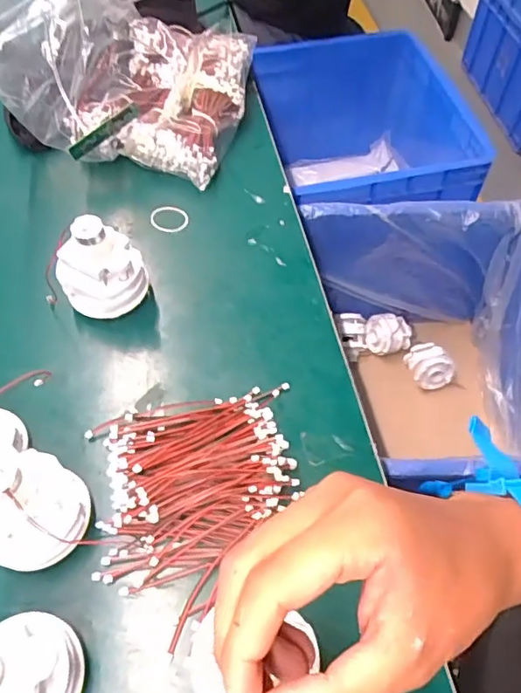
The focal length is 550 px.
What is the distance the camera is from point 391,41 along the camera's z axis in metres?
1.07

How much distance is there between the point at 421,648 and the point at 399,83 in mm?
1214

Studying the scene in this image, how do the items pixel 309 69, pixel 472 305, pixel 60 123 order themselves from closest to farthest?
pixel 60 123 < pixel 472 305 < pixel 309 69

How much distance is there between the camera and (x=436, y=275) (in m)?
0.91

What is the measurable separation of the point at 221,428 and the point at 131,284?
0.510 feet

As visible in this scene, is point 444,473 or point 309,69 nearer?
point 444,473

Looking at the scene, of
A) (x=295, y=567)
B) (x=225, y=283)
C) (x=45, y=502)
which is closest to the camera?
(x=295, y=567)

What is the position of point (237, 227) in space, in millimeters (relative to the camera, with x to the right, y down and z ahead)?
(-23, -118, 547)

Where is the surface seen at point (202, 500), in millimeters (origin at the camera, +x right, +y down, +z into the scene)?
(-40, 107, 384)

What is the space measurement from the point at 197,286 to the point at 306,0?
0.91 meters

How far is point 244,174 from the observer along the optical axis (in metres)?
0.59

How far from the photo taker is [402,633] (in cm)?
18.9

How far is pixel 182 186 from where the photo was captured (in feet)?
1.88

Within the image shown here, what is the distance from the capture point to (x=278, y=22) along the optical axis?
1158mm

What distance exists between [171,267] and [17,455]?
0.23 m

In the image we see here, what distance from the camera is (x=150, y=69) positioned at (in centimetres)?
61.1

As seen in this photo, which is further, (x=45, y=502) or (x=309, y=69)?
(x=309, y=69)

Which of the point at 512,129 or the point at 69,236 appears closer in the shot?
the point at 69,236

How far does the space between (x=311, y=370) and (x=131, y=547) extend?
189mm

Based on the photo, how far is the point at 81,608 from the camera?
1.171 ft

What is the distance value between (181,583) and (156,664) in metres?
0.05

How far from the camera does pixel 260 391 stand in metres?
0.44

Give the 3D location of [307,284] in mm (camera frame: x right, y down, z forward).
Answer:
(43, -56, 503)
